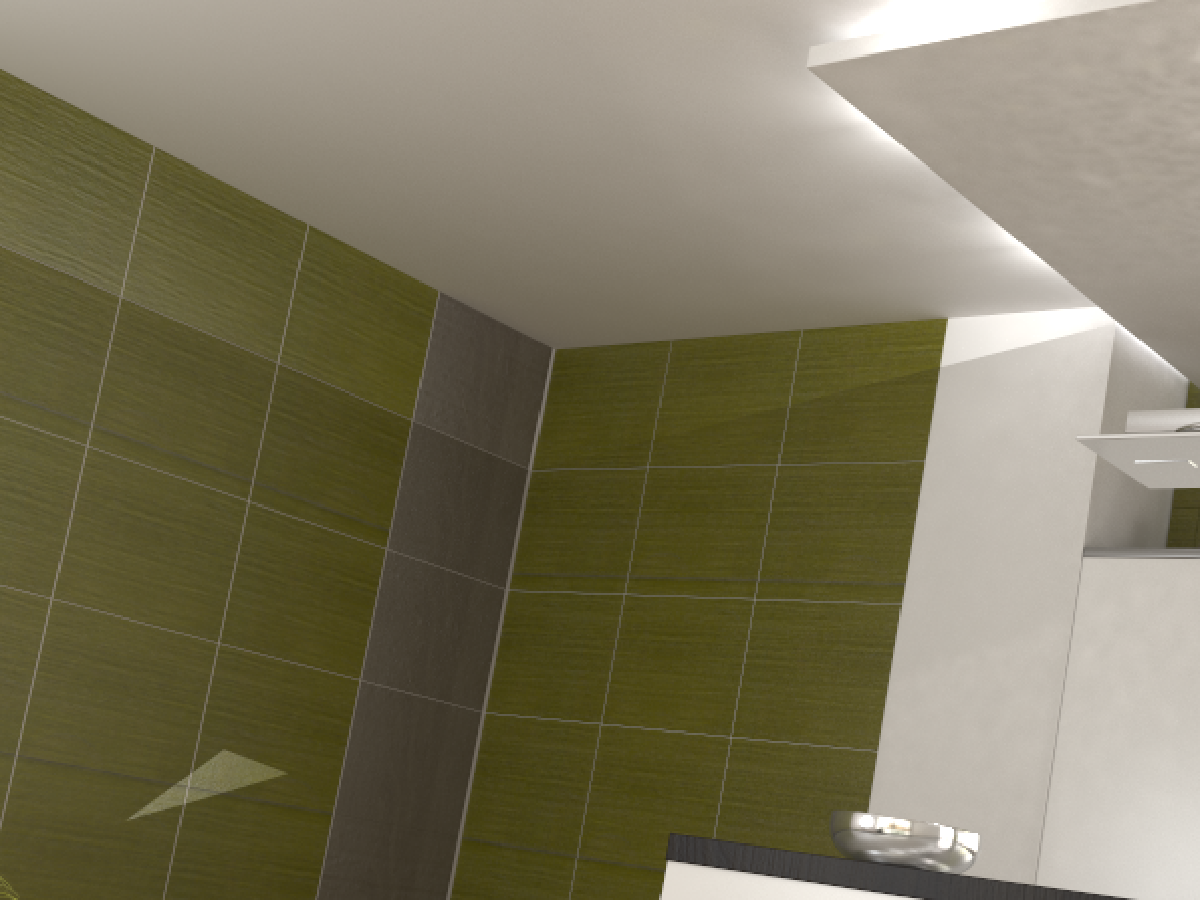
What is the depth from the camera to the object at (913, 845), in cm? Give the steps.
Edges: (830, 831), (977, 853)
True span across the view ≈ 29.9 cm
Span in the image = √((977 − 830)² + (853 − 831)²) = 149 px
Focal length ≈ 1790 px
Distance = focal length × true span / span in the image = 1790 × 29.9 / 149 = 359.2 cm
